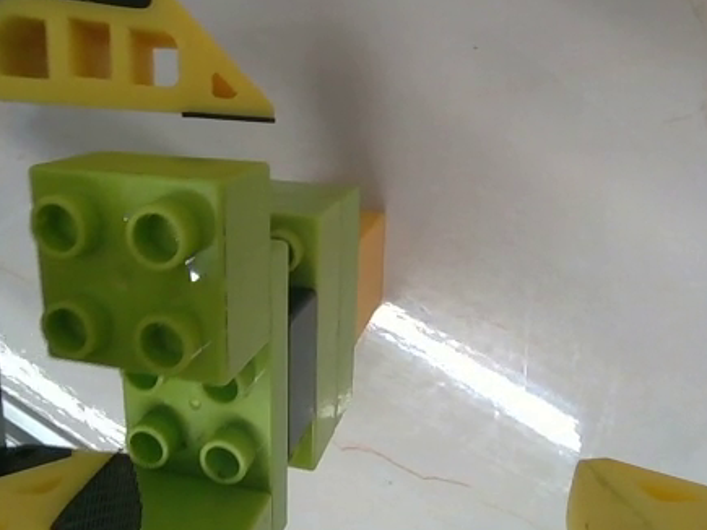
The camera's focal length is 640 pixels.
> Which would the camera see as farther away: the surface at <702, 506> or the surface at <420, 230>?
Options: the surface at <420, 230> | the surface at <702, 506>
the surface at <420, 230>
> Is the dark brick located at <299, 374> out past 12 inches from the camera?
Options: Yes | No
No
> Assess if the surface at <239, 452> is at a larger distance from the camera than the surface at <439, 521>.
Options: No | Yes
No
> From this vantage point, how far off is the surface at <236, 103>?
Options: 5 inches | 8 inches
5 inches
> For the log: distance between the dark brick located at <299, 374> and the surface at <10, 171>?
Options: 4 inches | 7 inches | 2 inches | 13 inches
7 inches
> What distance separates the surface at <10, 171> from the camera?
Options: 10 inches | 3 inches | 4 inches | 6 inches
10 inches
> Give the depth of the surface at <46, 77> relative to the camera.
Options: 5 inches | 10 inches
5 inches
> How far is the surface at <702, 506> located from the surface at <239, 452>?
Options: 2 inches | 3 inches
3 inches
